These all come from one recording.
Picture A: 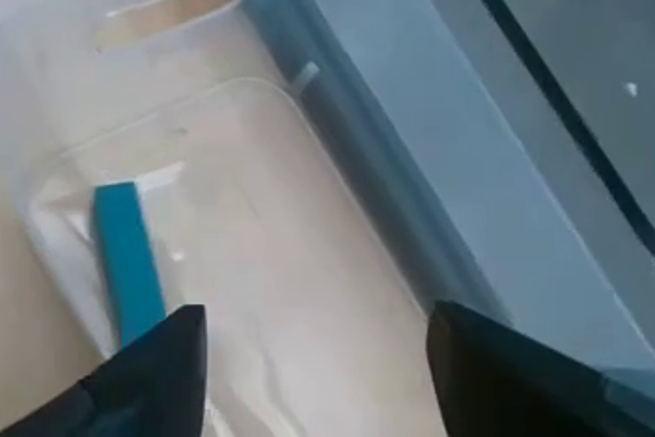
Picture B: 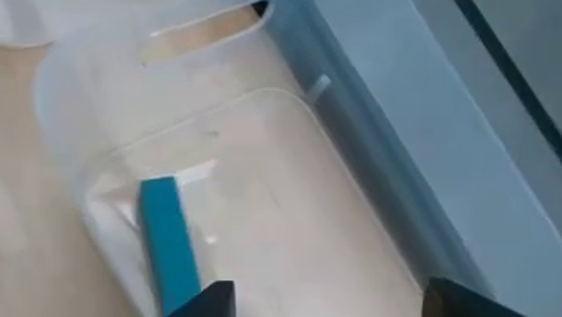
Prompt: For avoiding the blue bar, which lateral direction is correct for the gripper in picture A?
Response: right

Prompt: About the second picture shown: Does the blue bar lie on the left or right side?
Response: left

